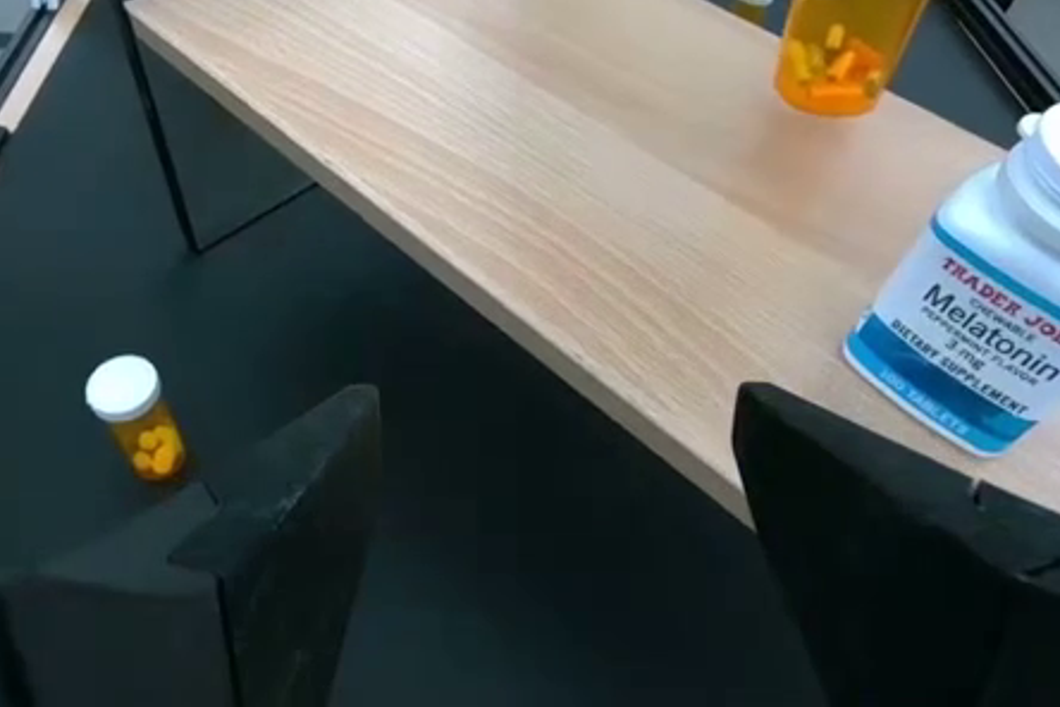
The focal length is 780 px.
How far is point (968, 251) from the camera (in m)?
0.177
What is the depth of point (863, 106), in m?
0.278
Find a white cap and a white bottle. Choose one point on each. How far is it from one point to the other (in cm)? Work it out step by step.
White cap: pixel (125, 380), depth ≈ 29.9 cm
White bottle: pixel (1037, 280), depth ≈ 16.7 cm
Difference across the image ≈ 26.2 cm
Depth difference = 29.9 - 16.7 = 13.2 cm
Distance = √(difference across the image² + depth difference²) = √(26.2² + 13.2²) = 29.3 cm
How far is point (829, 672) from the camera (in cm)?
8.3
